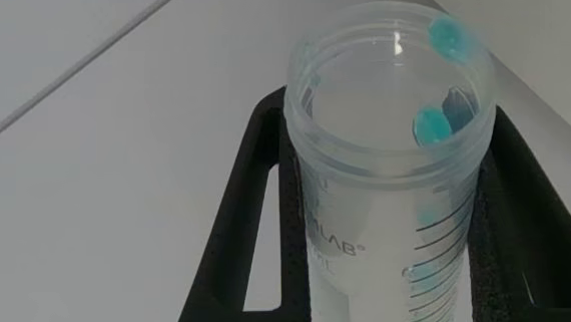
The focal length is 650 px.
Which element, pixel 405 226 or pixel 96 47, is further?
pixel 96 47

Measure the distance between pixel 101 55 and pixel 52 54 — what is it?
2.8 cm

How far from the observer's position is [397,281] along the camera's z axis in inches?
4.68

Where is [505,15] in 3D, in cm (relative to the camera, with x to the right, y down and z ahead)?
(12.6, -8.3, 35.8)

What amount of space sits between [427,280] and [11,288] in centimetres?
28.8

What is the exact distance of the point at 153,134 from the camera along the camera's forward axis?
1.222 ft

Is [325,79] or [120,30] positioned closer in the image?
[325,79]

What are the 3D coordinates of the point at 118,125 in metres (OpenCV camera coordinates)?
(-0.094, -0.020, 0.373)

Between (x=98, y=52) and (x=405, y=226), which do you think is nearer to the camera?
(x=405, y=226)

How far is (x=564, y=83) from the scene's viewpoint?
0.361 m

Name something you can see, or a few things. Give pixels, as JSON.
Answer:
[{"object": "clear test tube", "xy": [387, 199]}]

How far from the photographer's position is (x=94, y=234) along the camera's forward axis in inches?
14.09

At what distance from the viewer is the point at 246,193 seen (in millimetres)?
104

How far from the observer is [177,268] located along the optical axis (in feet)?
1.167

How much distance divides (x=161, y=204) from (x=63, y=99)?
8.3 cm

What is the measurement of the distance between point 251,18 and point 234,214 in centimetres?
31.0

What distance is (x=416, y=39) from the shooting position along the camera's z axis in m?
0.128

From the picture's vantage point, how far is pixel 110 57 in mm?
382
